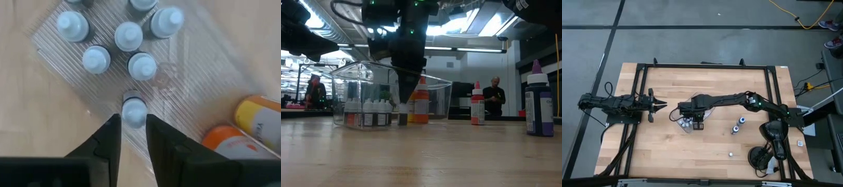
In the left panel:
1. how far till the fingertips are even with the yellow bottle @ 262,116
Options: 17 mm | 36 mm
17 mm
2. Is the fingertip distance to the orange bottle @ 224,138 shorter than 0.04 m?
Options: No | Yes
No
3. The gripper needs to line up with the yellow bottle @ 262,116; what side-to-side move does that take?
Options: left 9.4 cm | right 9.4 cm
right 9.4 cm
